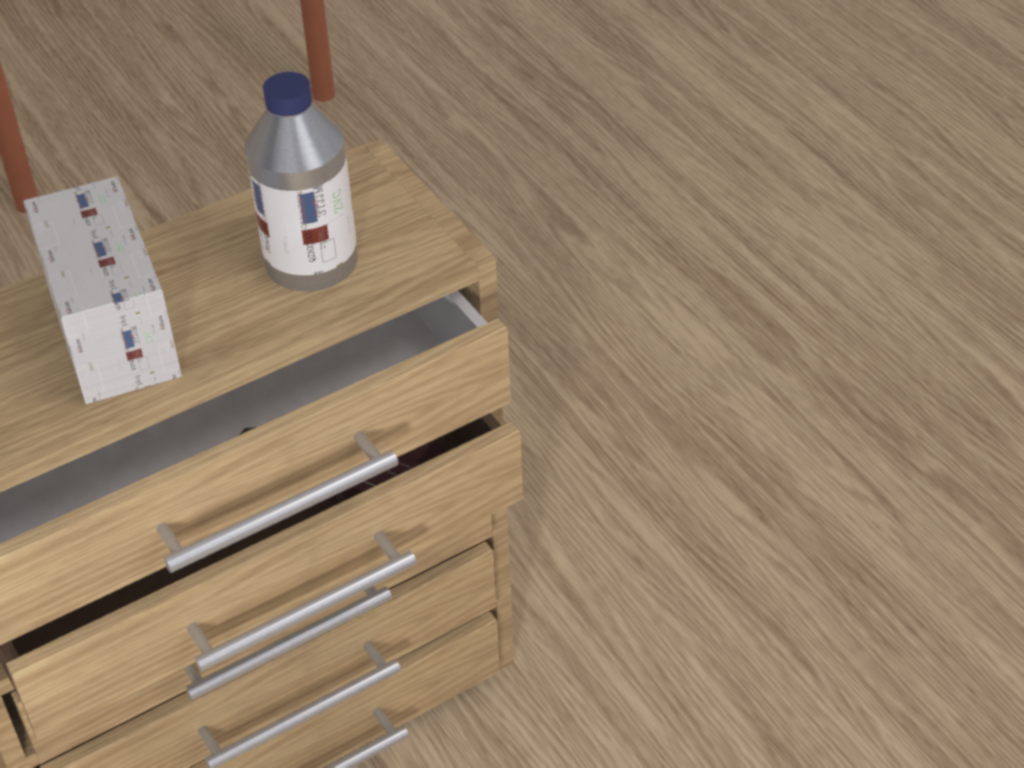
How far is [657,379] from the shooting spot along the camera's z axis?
1.802 m

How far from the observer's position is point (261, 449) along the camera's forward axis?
113.8 centimetres

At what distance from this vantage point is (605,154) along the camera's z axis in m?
2.062

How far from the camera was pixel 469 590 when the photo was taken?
1.433m

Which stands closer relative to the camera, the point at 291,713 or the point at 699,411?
the point at 291,713

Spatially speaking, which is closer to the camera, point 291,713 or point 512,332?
point 291,713

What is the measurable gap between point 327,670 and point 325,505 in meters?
0.159

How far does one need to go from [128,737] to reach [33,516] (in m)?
0.211

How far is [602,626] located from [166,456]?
511 mm

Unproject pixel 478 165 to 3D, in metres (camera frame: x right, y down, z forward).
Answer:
(-0.039, -0.253, 2.054)

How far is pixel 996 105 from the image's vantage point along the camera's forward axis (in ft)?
6.911

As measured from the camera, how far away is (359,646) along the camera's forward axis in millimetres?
1397

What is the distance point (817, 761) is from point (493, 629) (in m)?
0.292

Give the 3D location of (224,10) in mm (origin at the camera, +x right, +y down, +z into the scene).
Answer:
(-372, -483, 2294)

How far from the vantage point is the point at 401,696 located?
1473mm

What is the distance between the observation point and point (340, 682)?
141.2cm

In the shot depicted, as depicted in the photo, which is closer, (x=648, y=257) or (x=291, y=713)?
(x=291, y=713)
